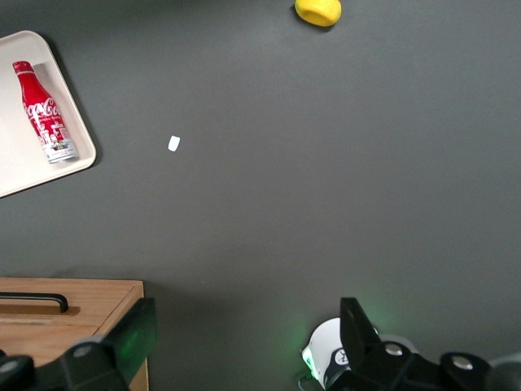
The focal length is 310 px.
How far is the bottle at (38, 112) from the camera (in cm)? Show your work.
Actual size: about 5.1 cm
Edges: (29, 117), (55, 105)
Size in pixels = sqrt((55 - 29)^2 + (117 - 105)^2) = 29 px
Distance = focal length * actual size / size in pixels = 310 * 5.1 / 29 = 54.5 cm
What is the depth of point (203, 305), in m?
0.72
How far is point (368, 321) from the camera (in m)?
0.12
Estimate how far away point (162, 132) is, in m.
0.63
